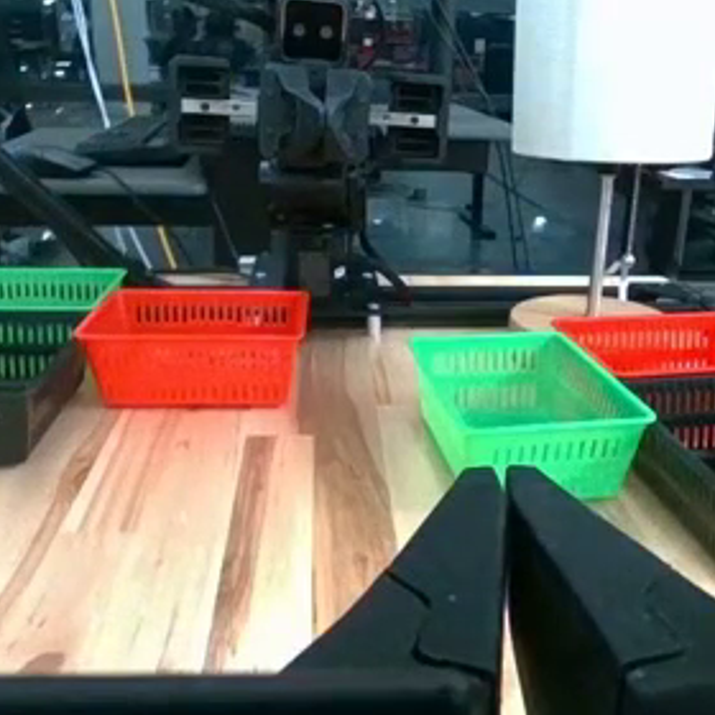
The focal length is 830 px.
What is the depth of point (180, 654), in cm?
34.9
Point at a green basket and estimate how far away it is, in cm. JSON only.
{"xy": [511, 399], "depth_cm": 55.4}
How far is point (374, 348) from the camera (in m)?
0.711
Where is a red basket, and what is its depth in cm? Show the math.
Position in the image: (185, 346)
Endpoints: (85, 348), (297, 348)
Size in pixels = 297 - 85 = 212 px
Physical size ≈ 14.1 cm
Distance = focal length * physical size / size in pixels = 830 * 14.1 / 212 = 55.2 cm
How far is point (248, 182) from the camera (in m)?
1.121
